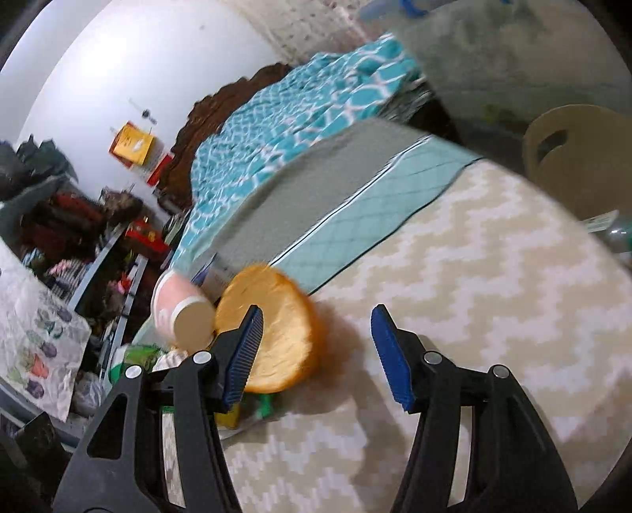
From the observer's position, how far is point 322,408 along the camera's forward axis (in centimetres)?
14.1

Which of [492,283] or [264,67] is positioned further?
[264,67]

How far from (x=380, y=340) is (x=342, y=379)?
61 mm

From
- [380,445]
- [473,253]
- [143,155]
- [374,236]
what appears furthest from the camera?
[143,155]

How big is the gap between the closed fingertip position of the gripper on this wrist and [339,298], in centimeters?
6.5

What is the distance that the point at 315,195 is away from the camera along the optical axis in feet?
1.092

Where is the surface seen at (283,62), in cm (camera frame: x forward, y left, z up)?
(183.4, 29.9, 187.3)

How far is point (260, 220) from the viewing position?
16.29 inches

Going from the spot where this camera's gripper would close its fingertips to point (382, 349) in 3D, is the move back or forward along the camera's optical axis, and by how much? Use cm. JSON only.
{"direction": "back", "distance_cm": 2.9}

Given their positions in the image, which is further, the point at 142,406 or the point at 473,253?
the point at 473,253

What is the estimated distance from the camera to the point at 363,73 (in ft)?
1.918

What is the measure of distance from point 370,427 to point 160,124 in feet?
8.450

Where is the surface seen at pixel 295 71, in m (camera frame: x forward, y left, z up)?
(1.598, 0.158, 1.508)

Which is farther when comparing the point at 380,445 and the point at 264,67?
the point at 264,67

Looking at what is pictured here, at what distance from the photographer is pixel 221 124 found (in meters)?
1.893

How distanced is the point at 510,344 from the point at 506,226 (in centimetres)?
7.6

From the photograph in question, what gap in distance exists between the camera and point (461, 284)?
12.9 centimetres

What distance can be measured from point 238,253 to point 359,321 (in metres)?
0.282

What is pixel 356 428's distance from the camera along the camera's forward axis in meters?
0.118

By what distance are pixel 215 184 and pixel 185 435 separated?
54.08 inches

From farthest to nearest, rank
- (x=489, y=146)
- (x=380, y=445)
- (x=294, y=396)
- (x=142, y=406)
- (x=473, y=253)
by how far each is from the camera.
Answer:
1. (x=489, y=146)
2. (x=294, y=396)
3. (x=473, y=253)
4. (x=380, y=445)
5. (x=142, y=406)

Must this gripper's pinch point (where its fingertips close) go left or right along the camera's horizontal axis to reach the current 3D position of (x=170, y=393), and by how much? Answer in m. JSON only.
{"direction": "left", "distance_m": 0.050}

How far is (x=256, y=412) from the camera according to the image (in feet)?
0.525

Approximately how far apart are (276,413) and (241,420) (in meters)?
0.036

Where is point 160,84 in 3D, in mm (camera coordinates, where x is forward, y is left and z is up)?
(1526, 1455, 1597)

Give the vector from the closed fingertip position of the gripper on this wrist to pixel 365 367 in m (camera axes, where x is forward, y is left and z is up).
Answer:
(0.012, -0.032, -0.036)

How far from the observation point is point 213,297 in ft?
0.979
